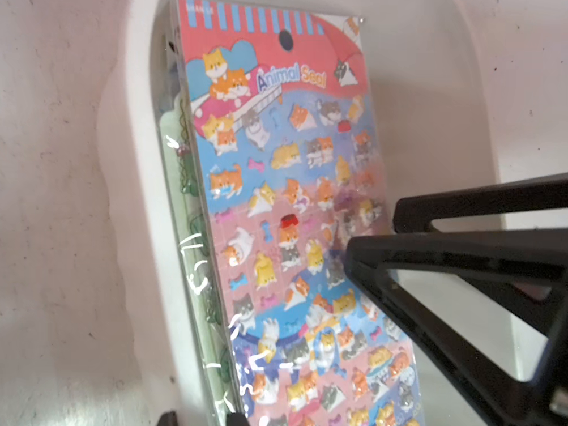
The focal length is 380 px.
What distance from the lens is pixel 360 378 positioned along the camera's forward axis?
0.560ft

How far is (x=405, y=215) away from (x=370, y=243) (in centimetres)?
5.0

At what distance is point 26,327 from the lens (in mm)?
109

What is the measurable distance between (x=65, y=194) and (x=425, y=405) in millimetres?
199

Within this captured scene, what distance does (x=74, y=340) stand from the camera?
0.12 meters

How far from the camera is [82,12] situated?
12.7 centimetres

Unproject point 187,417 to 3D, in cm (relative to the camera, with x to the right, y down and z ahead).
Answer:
(-2.1, 4.2, 8.0)

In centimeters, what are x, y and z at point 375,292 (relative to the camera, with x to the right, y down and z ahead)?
(3.3, 2.9, 15.8)

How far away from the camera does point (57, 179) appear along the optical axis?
0.12 m

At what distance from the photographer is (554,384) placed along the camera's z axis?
0.12 metres

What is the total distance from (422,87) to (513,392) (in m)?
0.13

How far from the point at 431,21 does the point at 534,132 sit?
10.67 inches

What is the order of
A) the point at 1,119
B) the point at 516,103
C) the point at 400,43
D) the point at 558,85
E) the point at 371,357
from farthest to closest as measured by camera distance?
the point at 558,85 > the point at 516,103 > the point at 400,43 > the point at 371,357 > the point at 1,119

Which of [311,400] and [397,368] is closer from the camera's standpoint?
[311,400]

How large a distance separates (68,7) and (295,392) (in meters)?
0.16

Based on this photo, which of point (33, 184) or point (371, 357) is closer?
point (33, 184)

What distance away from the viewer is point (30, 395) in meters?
0.11

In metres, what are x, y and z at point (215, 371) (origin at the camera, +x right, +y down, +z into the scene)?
(-0.024, 0.050, 0.126)

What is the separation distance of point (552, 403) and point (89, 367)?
0.14m

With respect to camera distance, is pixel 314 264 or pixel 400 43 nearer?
pixel 314 264

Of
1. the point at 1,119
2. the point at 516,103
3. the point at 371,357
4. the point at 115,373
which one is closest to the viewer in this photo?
the point at 1,119

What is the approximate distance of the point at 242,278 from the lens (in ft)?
0.43

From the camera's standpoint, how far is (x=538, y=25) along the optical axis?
0.43 m
